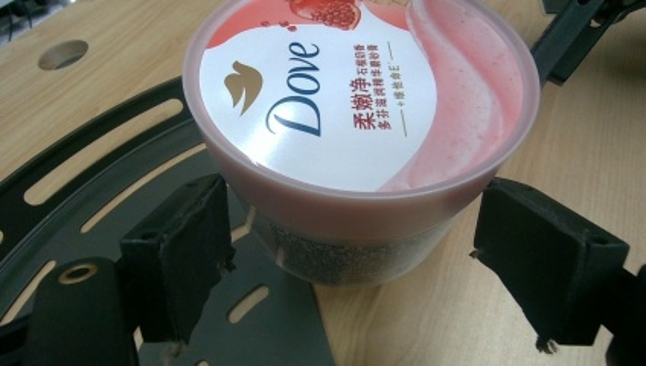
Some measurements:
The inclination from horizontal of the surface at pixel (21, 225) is 80°.
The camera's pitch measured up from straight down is 34°.
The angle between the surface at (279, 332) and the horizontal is 1°.
